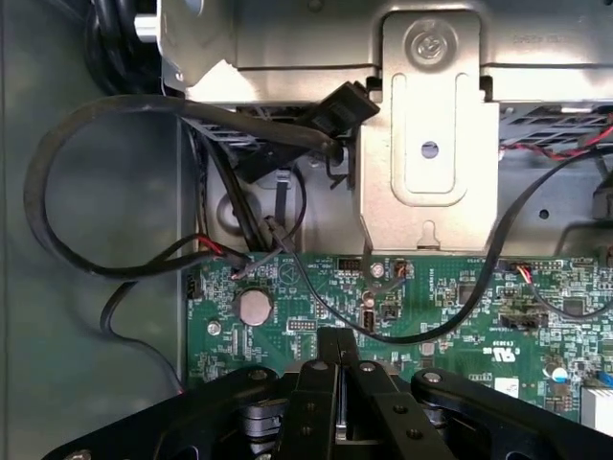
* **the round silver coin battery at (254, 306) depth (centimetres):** 22
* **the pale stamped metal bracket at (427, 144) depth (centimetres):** 13
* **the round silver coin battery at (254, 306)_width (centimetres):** 2
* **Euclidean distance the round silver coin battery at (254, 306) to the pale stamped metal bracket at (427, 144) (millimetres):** 132
